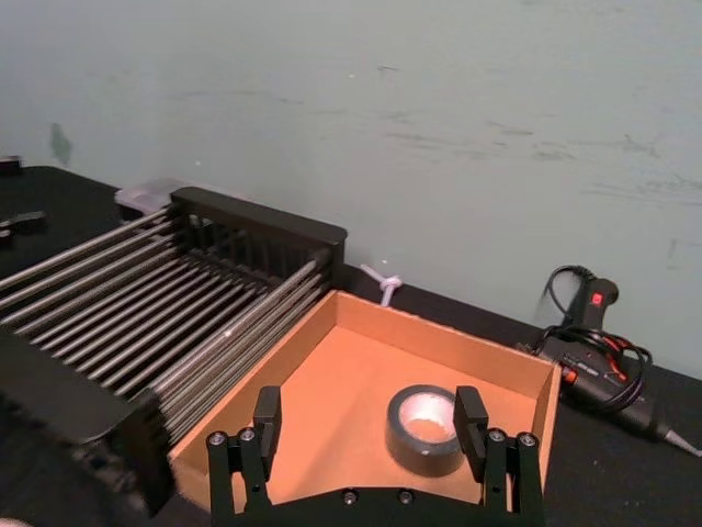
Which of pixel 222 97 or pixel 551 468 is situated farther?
pixel 222 97

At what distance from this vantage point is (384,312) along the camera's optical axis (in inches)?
15.04

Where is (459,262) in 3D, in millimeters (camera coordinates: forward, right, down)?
(452, 110, -7)

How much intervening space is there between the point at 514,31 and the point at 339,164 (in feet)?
0.692

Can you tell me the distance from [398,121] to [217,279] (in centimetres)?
24.7

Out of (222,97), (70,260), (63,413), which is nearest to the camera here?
(63,413)

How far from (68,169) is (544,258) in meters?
0.812

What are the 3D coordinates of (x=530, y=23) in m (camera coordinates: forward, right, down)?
(0.330, 0.136, -0.190)

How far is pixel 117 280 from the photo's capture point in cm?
42.7

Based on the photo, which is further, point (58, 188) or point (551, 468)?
point (58, 188)

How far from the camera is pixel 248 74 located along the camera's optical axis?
1.591 ft

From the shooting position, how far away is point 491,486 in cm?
14.5

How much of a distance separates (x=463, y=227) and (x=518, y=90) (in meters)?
0.134

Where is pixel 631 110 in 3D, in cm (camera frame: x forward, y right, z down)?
(32.2, 20.9, -12.0)

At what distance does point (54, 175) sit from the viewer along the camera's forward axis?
0.756m

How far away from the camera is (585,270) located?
1.270ft

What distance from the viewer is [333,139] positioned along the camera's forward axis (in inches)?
18.29

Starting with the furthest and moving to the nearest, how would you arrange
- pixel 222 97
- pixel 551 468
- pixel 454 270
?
1. pixel 222 97
2. pixel 454 270
3. pixel 551 468

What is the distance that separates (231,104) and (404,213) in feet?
0.819

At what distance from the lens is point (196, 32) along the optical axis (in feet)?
1.628

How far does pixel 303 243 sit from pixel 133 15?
39.8cm

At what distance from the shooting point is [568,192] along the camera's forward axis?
369mm

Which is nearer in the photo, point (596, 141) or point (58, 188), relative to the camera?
point (596, 141)
